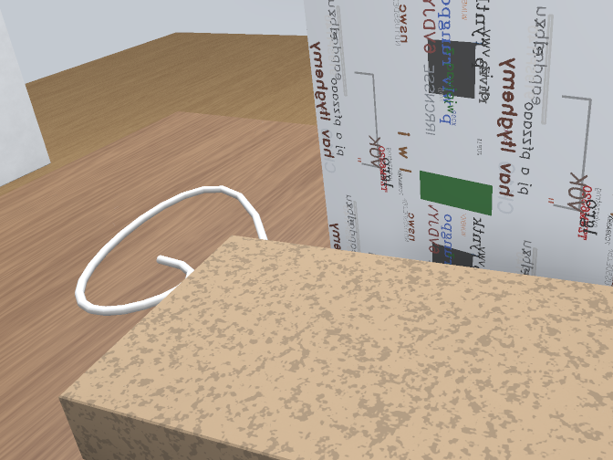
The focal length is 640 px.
Pixel (176,216) appears at a camera distance of 22.2 in.
From the viewpoint of this photo, pixel (380,176) is 16.1 in away.
The distance from pixel (157,339) to the box @ (357,364) is 4.3 in.
Of the two, pixel (204,446) and pixel (207,353), the farther is pixel (207,353).
The box @ (357,364) lies at roughly 11.9 in from the camera.
Pixel (374,95) and pixel (176,216) are 9.7 in apart.
In this photo, of pixel (348,459) and pixel (374,95), the more distant one is pixel (374,95).
The scene depth at pixel (157,339) is 13.3 in.
